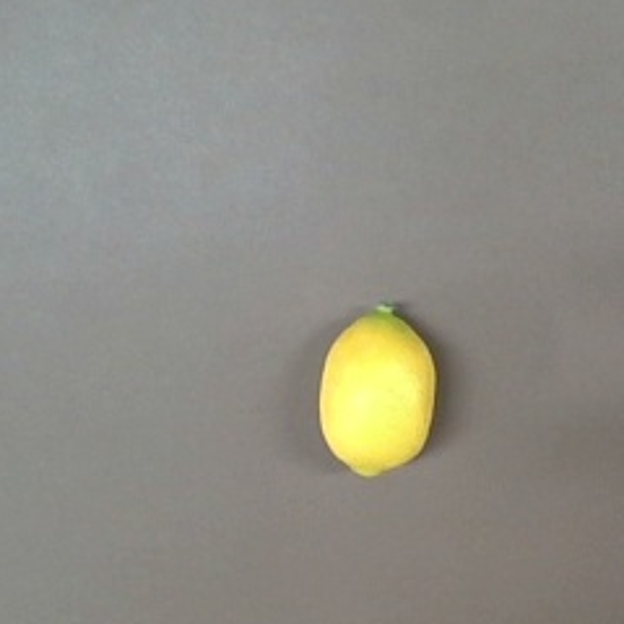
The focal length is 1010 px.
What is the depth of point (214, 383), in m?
0.585
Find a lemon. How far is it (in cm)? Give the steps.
Pixel: (378, 367)
Edges: (378, 308), (378, 474)
Size in pixels = 474 - 308 = 166 px
Real size ≈ 9.0 cm
Distance from the camera = focal length * real size / size in pixels = 1010 * 9.0 / 166 = 54.8 cm
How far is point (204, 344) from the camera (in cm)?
58.0
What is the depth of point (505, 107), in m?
0.554
